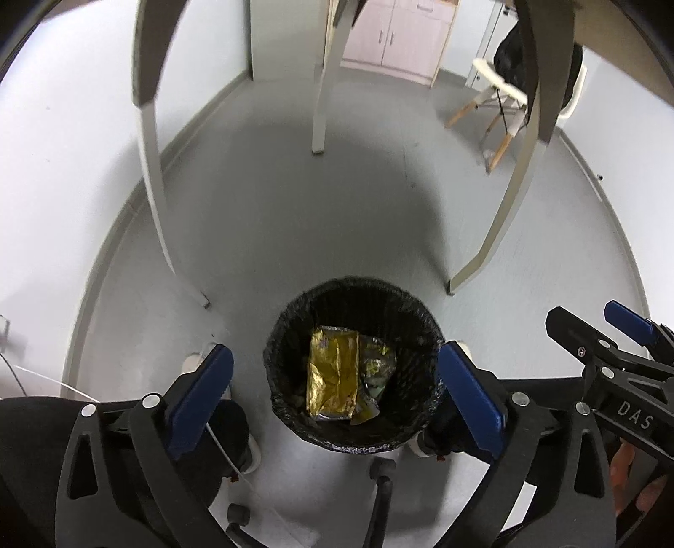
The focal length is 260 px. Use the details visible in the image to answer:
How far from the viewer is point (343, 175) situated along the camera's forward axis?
83.1cm

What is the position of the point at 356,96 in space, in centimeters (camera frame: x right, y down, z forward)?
(11.9, -95.9, 114.2)

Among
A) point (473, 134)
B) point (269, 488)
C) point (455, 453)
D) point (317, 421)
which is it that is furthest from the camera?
point (473, 134)

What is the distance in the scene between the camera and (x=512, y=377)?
57.4 cm

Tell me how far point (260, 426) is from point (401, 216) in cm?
70.0

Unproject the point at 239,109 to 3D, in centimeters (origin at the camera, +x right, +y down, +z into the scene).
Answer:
(-46.2, -80.7, 100.6)

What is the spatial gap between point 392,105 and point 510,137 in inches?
25.10

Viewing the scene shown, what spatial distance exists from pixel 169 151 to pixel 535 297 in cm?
147.0

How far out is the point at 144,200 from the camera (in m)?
0.719

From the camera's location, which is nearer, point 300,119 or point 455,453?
point 455,453

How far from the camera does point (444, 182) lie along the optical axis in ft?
2.894

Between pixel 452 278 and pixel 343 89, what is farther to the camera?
pixel 343 89

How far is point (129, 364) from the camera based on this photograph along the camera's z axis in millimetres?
495

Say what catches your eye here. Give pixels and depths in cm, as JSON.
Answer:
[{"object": "grey floor", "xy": [329, 235], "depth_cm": 71.7}, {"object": "gold wrapper", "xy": [334, 377], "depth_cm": 41.9}, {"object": "black trash bin", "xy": [294, 332], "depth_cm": 37.3}]

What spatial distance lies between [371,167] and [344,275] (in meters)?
0.454

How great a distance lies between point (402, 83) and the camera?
1336 millimetres

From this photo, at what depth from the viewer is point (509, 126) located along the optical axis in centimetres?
79.7

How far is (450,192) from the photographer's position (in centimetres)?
85.9
